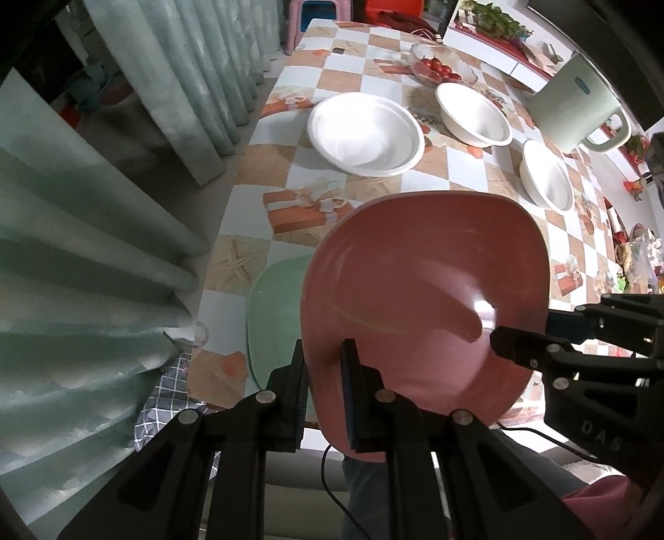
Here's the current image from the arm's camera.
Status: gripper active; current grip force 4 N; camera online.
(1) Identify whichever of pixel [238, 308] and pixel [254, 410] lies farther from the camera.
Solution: Pixel [238, 308]
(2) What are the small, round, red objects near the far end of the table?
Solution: They appear to be small tomatoes.
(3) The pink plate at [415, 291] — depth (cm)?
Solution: 12.4 cm
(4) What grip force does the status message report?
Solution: 4 N
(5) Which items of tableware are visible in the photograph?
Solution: The visible tableware comprises a pink plate, a green plate, white bowls, a clear bowl and a pale green pitcher.
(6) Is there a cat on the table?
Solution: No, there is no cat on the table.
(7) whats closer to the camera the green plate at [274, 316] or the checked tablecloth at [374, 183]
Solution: The green plate
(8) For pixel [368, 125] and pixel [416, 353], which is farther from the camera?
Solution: Pixel [368, 125]
